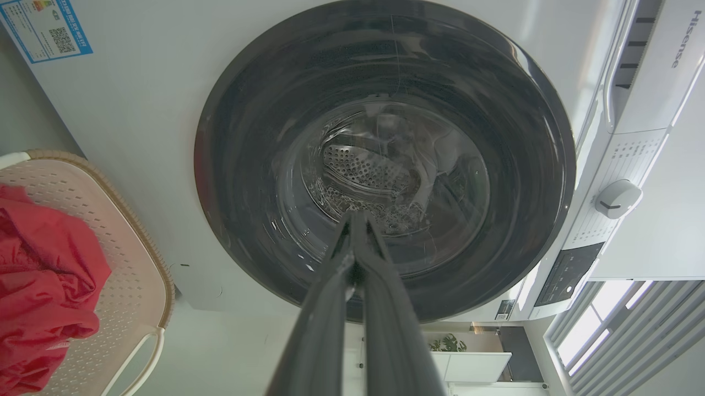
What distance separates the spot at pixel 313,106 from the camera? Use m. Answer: 0.302 meters
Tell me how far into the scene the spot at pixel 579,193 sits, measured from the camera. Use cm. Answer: 37.2 centimeters
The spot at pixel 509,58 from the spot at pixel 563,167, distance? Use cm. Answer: 13.7 centimeters
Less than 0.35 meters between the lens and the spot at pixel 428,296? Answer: no
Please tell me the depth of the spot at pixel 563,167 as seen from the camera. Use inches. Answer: 11.6 inches
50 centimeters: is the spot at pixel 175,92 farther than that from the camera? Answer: no
